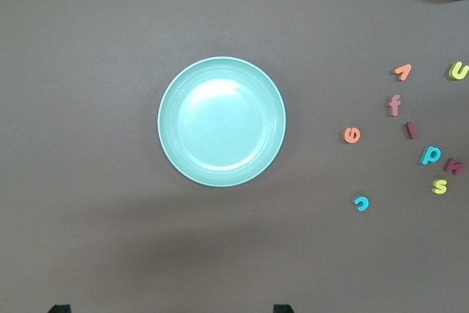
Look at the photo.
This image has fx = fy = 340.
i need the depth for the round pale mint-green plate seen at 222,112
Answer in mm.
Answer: That's 538 mm.
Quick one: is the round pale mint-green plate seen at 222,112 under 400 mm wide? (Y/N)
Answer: Y
